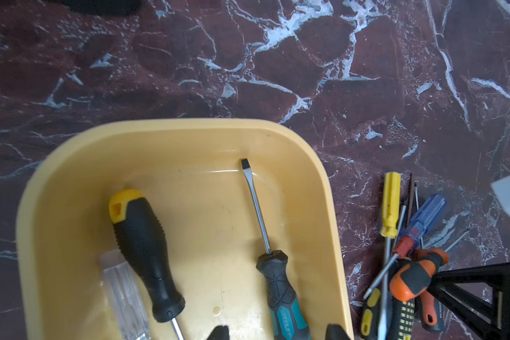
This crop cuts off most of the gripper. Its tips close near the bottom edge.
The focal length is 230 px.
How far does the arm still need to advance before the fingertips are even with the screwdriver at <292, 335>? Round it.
About 0.06 metres along the axis.

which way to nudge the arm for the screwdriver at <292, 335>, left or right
Right, judging by the image.

